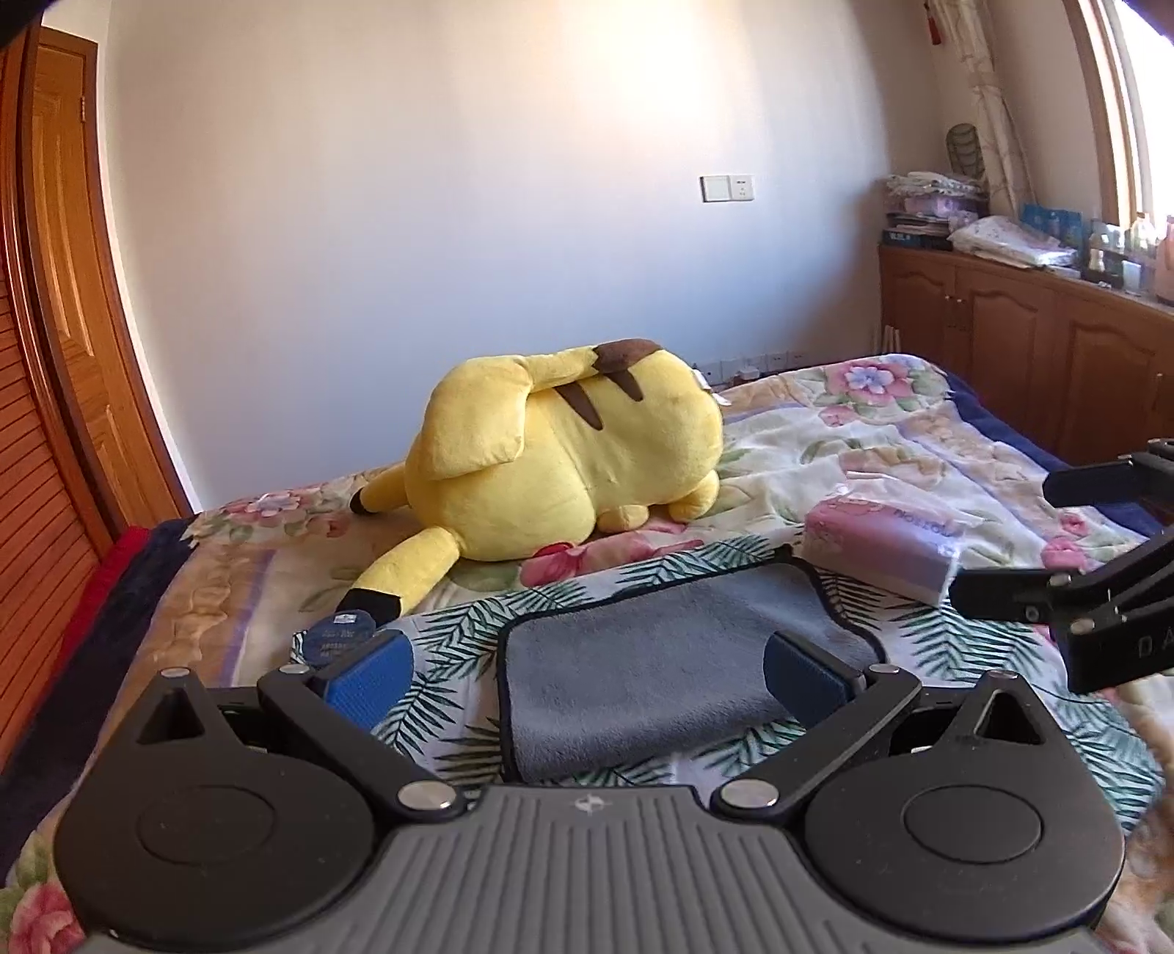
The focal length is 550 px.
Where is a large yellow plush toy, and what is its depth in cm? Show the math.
Location: (536, 452)
Edges: (478, 358), (542, 547)
Apparent span = √((542 - 478)² + (547 - 358)²) = 200 px
Actual span ≈ 22.2 cm
Depth = focal length × actual span / apparent span = 550 × 22.2 / 200 = 61.0 cm
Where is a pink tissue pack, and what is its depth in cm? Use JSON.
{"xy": [882, 531], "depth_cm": 44.0}
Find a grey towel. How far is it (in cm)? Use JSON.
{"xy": [646, 674], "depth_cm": 40.5}
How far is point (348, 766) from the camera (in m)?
0.064
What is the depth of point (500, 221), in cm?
134.5
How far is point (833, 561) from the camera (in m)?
0.484
